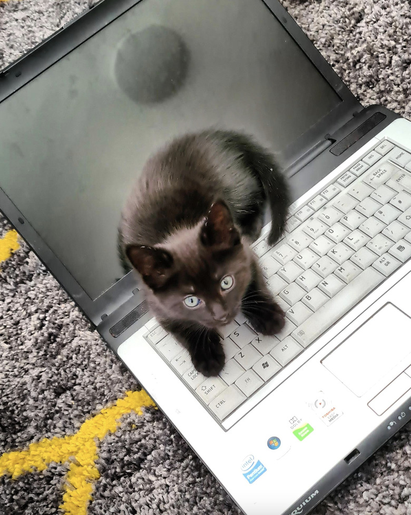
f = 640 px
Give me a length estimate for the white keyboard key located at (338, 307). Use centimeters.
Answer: 9.1 centimeters.
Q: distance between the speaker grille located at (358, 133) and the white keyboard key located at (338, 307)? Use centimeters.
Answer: 17.7 centimeters.
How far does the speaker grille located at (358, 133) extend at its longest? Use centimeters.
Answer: 6.3 centimeters.
